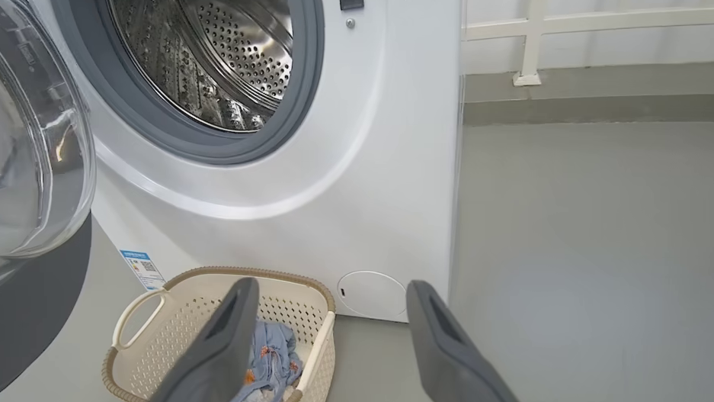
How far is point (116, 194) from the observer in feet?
1.734

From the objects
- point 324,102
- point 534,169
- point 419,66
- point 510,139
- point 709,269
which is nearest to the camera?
point 419,66

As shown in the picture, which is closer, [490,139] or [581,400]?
[581,400]

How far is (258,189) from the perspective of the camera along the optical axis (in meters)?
0.485

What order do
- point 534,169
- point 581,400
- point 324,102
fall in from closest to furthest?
1. point 324,102
2. point 581,400
3. point 534,169

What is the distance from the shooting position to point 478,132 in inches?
42.23

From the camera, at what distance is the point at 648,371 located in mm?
475

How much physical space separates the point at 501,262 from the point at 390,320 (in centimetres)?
22.1

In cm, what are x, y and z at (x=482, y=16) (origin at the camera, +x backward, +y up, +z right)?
(-104.1, 47.9, 32.3)

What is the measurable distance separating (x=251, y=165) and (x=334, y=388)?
319 millimetres

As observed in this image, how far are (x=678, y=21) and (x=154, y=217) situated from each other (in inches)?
48.12

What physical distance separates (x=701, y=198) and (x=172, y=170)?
0.914 metres

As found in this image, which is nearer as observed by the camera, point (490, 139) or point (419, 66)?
point (419, 66)

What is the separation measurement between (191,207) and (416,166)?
0.320 metres

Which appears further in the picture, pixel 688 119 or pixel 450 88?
pixel 688 119

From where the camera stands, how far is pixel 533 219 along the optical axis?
0.743m

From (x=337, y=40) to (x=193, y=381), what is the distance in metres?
0.347

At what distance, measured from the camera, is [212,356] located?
0.221 ft

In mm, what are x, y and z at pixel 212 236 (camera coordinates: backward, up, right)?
(-535, -51, -214)

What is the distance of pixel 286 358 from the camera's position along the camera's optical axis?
49.8 cm

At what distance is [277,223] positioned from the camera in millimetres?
490

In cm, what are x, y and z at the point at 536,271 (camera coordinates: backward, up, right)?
(-63.5, -11.6, 28.9)

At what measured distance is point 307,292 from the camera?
507 millimetres
